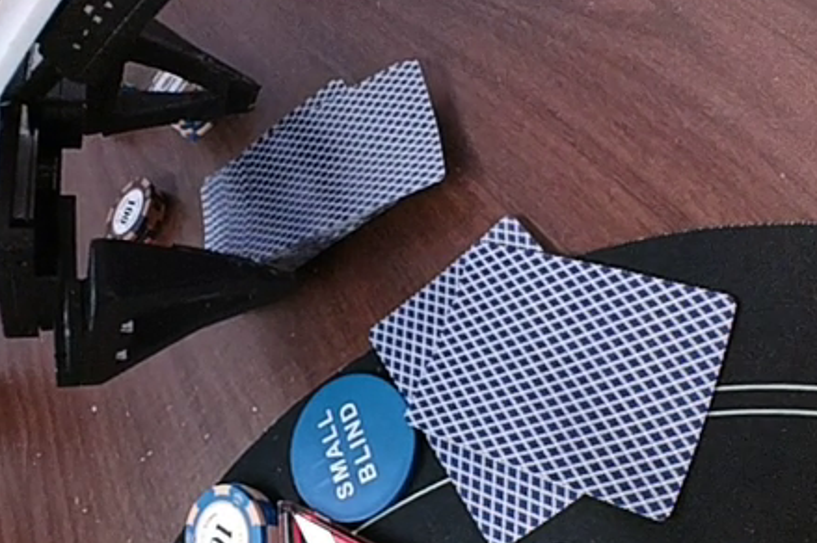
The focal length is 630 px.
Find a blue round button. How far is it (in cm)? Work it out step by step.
Position in the image: (356, 447)
Endpoints: (322, 511), (386, 383)
Size in the image = √((386 − 322)² + (511 − 383)²) = 143 px
Real size ≈ 4.7 cm
Distance = focal length × real size ÷ size in the image = 630 × 4.7 ÷ 143 = 20.7 cm
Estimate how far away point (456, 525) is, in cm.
17.7
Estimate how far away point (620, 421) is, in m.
0.157
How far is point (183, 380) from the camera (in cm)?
26.8
